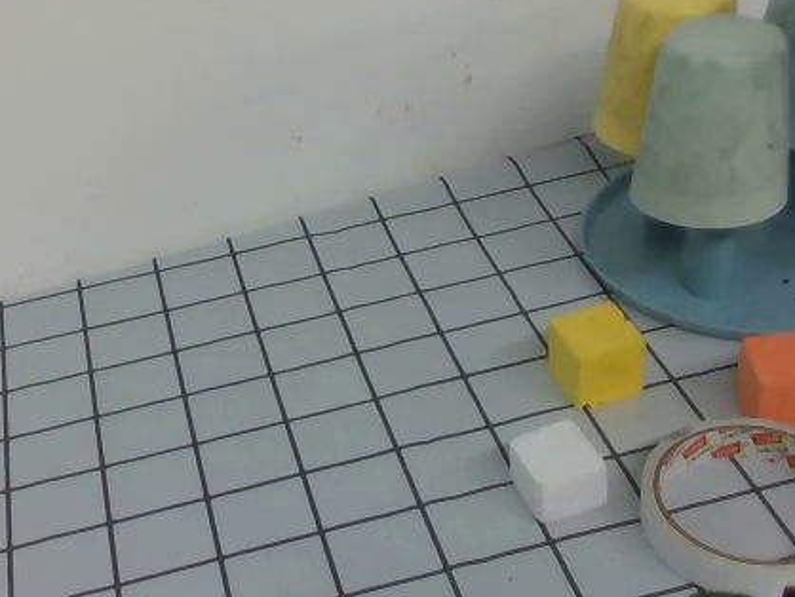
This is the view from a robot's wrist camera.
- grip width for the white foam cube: 1.5 inches
